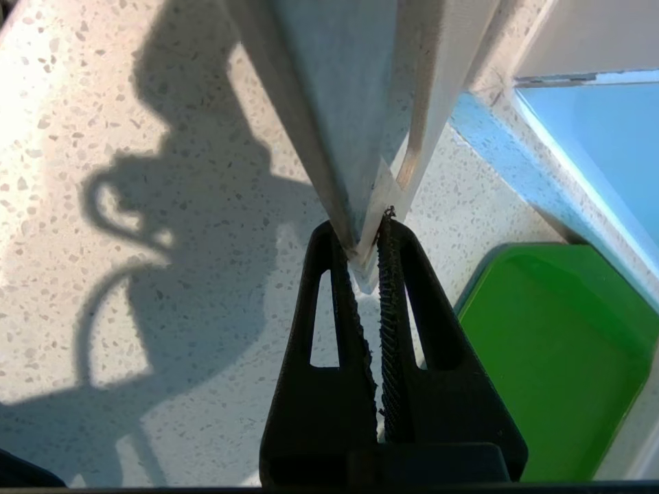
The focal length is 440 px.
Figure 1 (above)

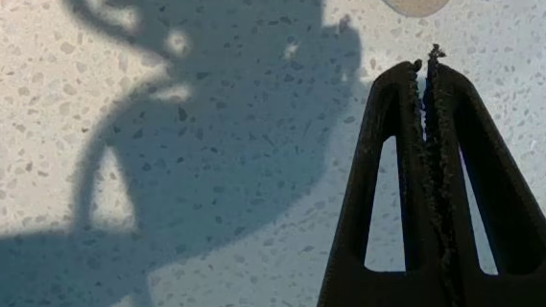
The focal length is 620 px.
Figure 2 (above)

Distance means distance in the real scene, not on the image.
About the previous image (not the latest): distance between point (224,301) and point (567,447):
38.8 cm
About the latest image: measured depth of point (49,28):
19.7 cm
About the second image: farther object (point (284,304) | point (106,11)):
point (284,304)
